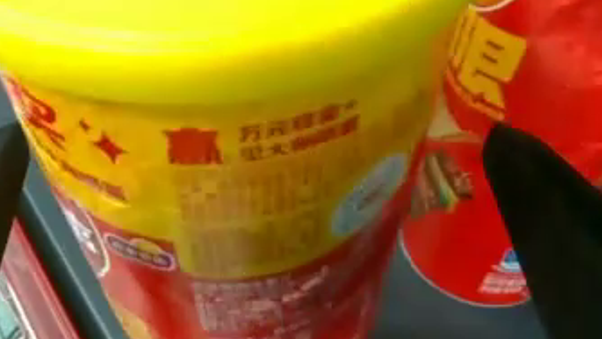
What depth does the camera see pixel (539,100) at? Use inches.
7.1 in
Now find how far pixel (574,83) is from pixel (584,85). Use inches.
0.1 in
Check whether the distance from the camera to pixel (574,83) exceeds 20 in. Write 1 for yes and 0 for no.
0
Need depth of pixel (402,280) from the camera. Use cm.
27.6 cm
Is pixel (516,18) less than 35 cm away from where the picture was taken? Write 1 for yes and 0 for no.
1
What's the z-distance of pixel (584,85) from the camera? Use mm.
174 mm
